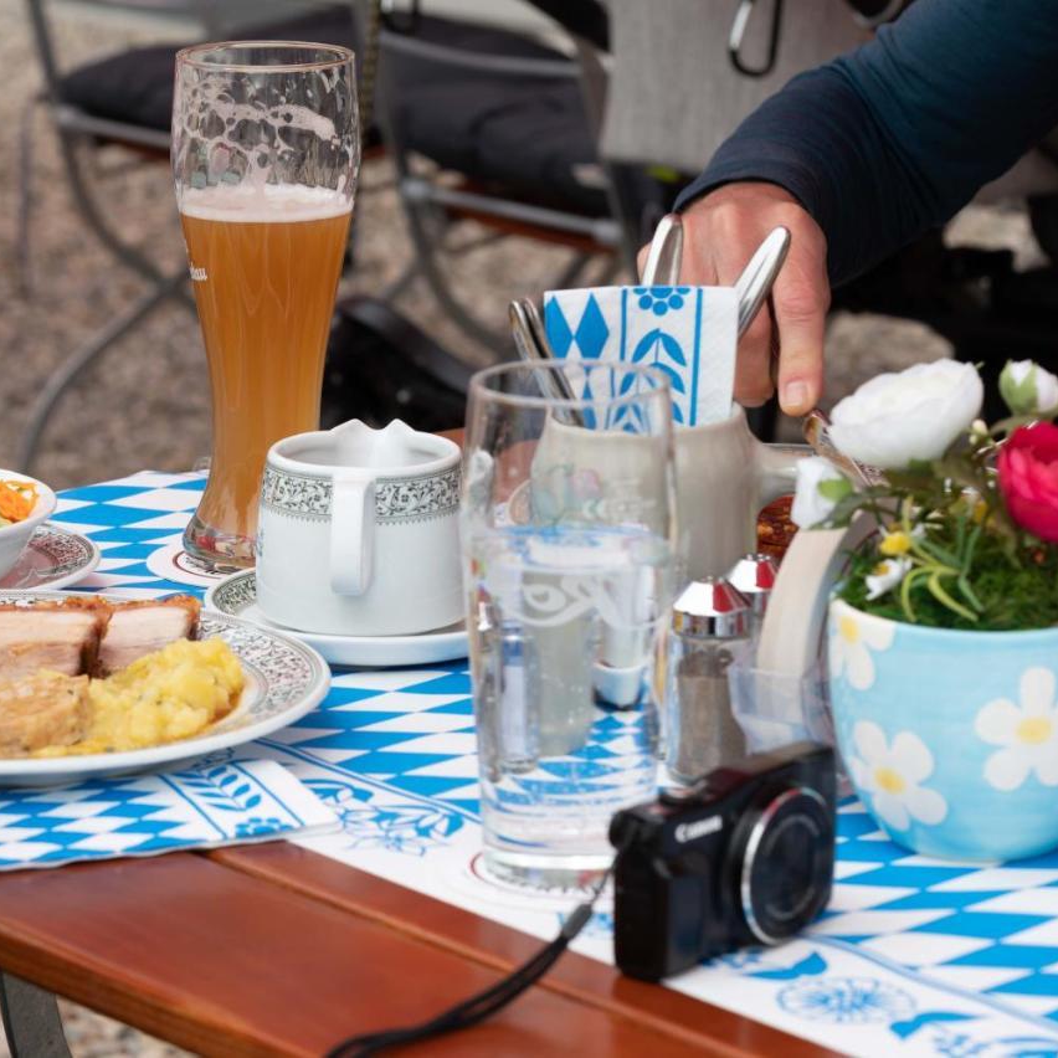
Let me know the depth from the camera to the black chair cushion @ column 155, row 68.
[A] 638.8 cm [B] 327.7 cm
B
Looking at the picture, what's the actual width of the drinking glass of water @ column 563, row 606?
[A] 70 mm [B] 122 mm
A
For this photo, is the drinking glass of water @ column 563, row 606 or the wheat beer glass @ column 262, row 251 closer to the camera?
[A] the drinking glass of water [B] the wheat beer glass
A
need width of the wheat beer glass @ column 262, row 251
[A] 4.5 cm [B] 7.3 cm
B
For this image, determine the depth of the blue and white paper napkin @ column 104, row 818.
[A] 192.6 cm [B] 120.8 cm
B
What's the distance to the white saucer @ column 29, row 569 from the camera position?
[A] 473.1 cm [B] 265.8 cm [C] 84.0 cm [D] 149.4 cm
D
